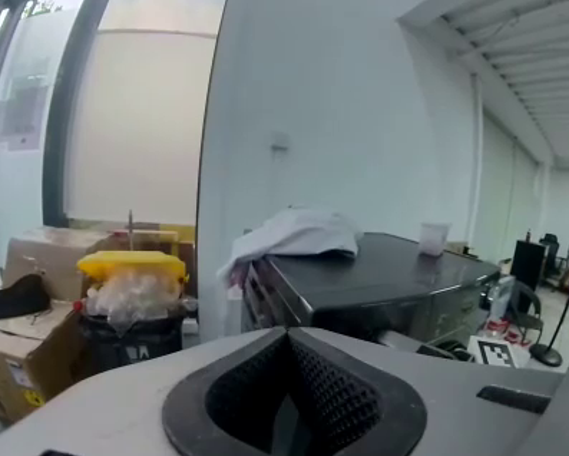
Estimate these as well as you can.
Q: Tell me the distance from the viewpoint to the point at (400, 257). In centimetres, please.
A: Looks like 50.8 cm.
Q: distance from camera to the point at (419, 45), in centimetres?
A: 121.8 cm from the camera.
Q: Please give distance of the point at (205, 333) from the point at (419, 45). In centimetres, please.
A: 251.8 cm or so.
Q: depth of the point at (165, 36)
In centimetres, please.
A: 101.2 cm or so.
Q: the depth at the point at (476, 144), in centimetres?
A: Around 163.1 cm.
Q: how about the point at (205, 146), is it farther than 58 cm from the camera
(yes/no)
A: yes
